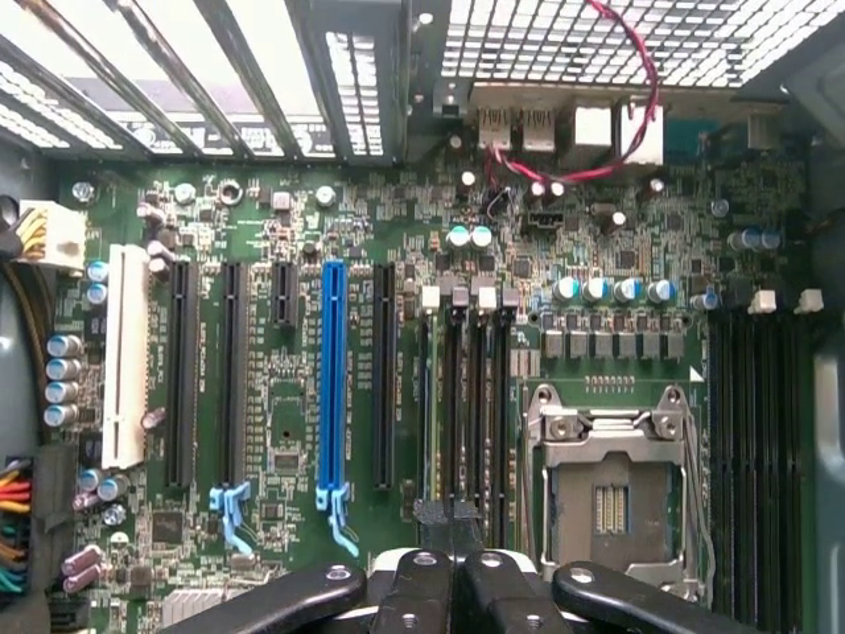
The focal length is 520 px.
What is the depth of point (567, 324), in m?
0.221
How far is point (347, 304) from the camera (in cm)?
21.9
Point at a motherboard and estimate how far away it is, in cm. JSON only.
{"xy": [306, 355], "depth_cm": 21.7}
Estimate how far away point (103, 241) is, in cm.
21.5
